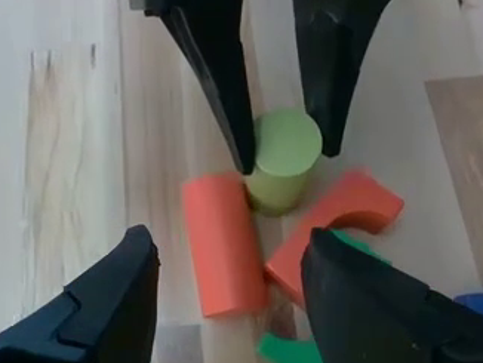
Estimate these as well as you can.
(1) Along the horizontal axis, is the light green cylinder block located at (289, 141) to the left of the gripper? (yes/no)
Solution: no
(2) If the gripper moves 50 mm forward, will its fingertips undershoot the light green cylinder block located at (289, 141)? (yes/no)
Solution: yes
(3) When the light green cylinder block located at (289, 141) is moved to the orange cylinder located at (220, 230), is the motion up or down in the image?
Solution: down
